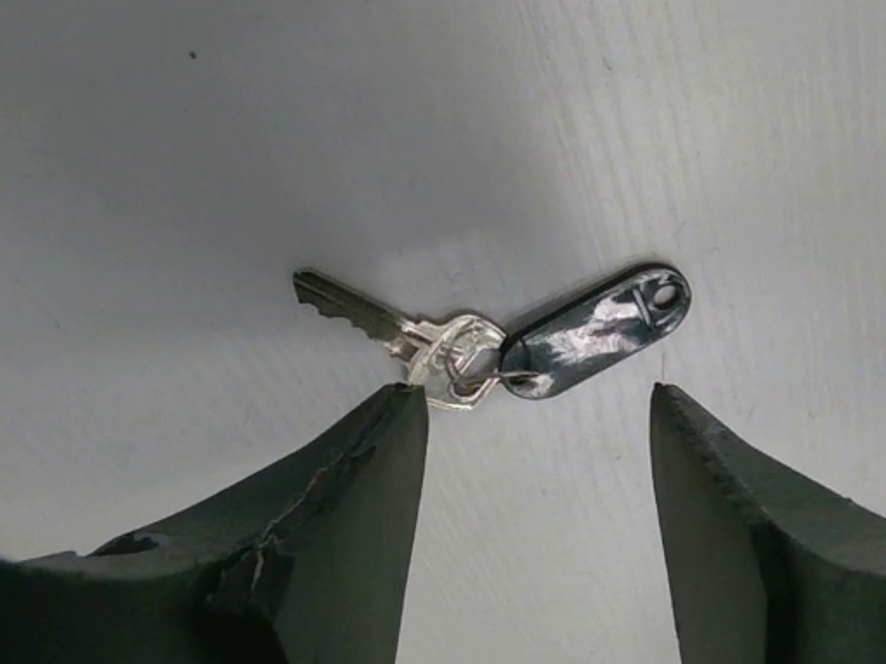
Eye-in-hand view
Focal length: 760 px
If this photo were flipped vertically, which side of the black-tagged key at pixel (602, 325) would the silver key at pixel (434, 349) appear on, left or right?
left
Which way would a fan aimed from the black-tagged key at pixel (602, 325) at the silver key at pixel (434, 349) push the air, right or left as seen by the camera?
left
